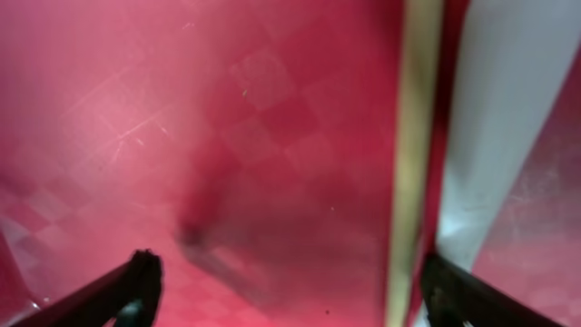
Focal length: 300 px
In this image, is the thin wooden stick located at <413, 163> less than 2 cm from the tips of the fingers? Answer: No
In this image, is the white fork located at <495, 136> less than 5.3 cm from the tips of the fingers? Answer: No
